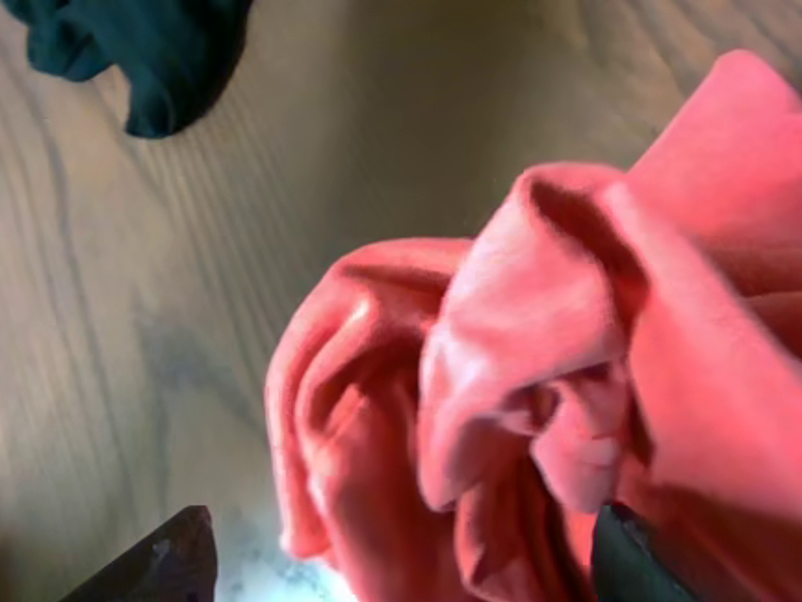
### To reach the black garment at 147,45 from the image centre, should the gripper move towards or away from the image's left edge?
Towards.

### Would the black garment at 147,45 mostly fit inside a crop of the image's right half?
No.

